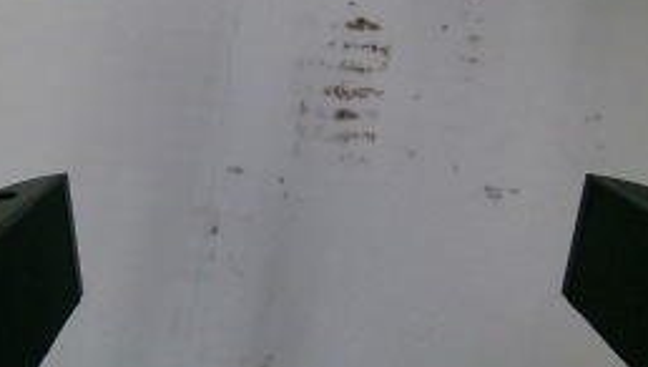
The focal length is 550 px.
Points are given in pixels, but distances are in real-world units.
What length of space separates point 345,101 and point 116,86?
11.6cm

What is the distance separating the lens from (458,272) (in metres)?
0.269

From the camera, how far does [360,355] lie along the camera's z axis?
0.879 ft

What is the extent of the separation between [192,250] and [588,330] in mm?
194

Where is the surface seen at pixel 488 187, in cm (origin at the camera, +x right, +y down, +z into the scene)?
(7.8, 0.2, 26.9)

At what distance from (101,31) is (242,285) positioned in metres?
0.148

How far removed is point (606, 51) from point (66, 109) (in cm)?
26.6

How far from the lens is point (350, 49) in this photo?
270 mm

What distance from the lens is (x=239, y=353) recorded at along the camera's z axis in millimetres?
268

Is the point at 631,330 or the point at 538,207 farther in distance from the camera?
the point at 538,207

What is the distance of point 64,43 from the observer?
269mm

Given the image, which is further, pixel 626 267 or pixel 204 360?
pixel 204 360

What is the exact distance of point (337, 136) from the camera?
0.269 meters

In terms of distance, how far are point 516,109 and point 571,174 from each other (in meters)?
0.040

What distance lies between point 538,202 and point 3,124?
27.1 cm

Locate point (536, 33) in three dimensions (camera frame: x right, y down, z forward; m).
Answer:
(0.100, -0.071, 0.270)

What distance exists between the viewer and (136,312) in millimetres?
268

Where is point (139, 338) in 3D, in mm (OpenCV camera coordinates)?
(-94, 78, 268)

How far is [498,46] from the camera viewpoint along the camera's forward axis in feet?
0.886

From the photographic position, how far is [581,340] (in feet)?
0.881

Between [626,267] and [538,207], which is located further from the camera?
[538,207]
